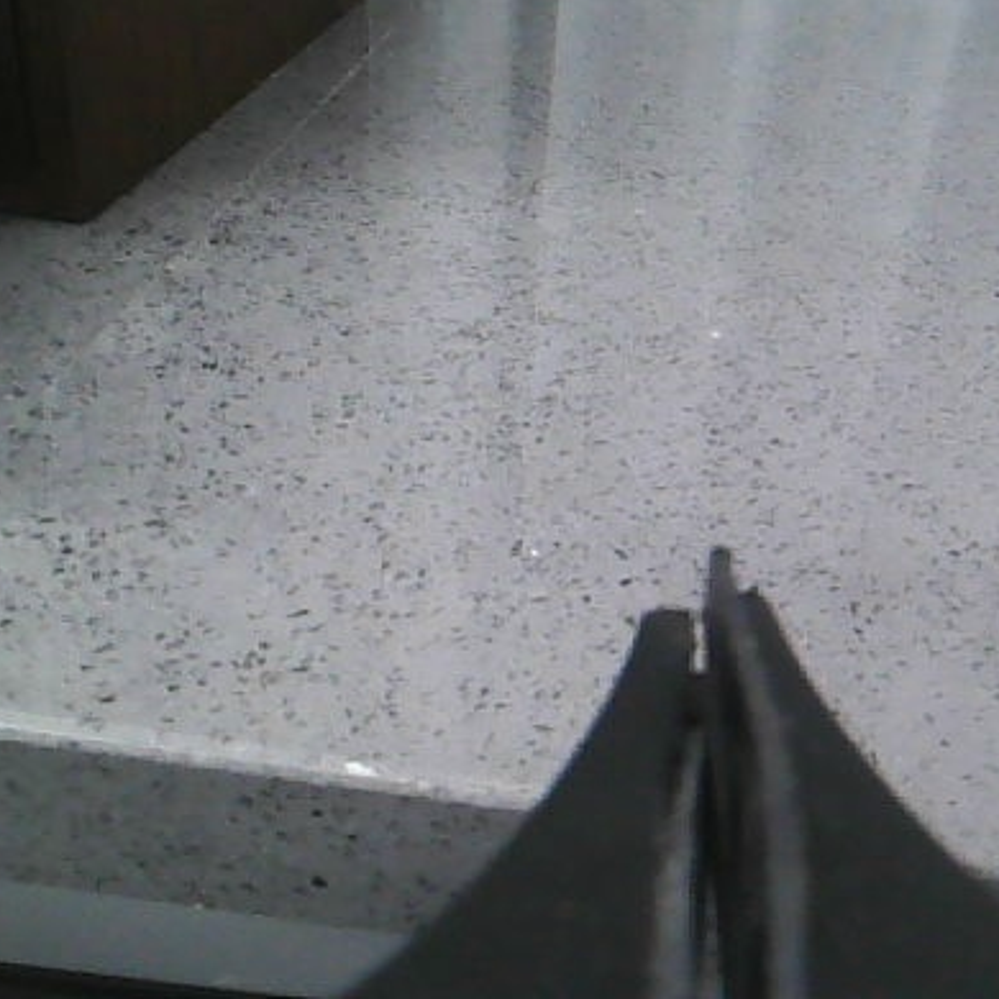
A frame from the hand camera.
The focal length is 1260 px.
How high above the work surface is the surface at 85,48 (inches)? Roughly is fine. approximately 2 inches
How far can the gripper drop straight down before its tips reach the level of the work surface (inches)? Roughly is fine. approximately 3 inches
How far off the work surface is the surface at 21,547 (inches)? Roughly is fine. approximately 0 inches
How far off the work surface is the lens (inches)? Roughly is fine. approximately 7 inches
